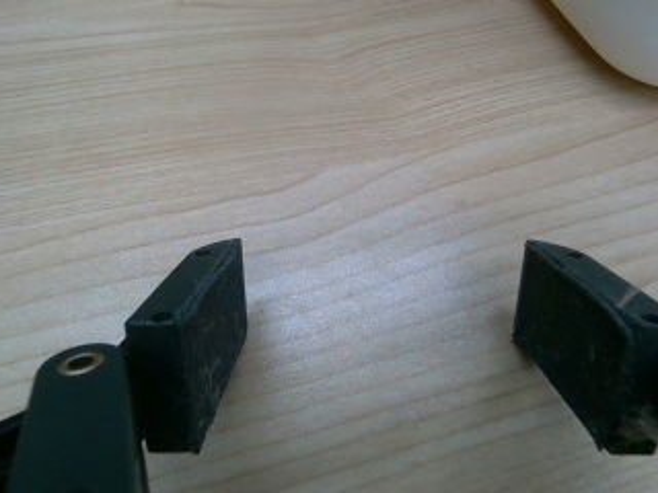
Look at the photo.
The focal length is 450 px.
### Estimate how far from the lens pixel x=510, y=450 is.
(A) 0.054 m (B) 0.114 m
B

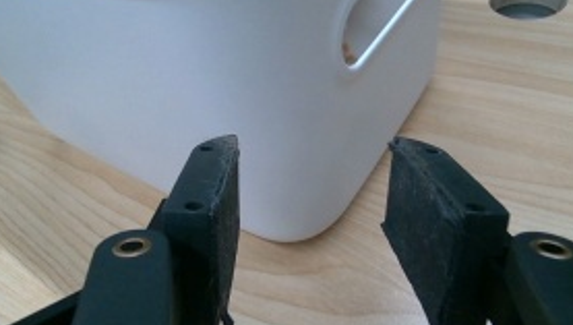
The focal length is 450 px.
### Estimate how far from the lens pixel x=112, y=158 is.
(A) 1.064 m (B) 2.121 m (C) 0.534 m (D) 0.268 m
D

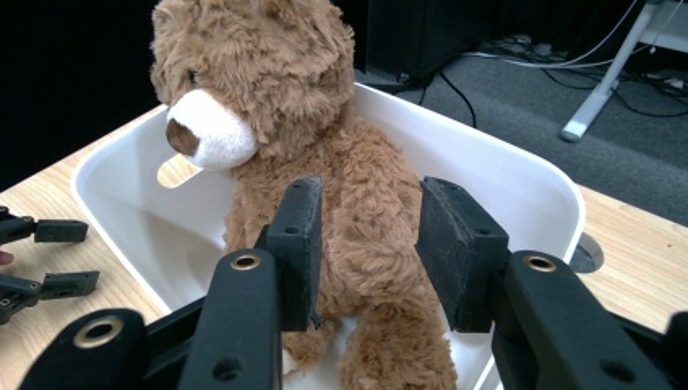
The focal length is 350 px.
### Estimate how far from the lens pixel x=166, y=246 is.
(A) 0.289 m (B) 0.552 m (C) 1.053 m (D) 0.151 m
A

